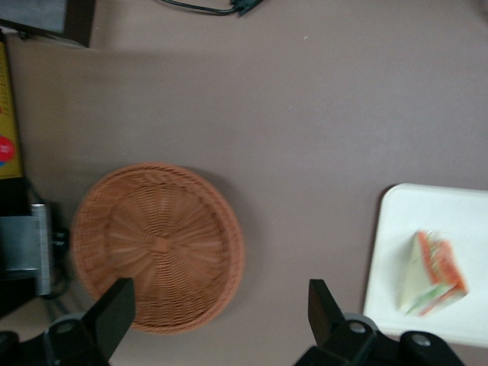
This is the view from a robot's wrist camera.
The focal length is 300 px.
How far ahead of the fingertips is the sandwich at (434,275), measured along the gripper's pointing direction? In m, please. 0.241 metres
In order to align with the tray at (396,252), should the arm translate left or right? right
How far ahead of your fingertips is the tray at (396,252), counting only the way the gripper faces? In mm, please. 328 millimetres
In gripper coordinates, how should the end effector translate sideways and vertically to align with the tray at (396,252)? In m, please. right by 0.274 metres / down by 0.117 metres
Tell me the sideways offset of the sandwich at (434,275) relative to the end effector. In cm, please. right by 28.4 centimetres
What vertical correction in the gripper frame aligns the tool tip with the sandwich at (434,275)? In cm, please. down by 11.7 centimetres
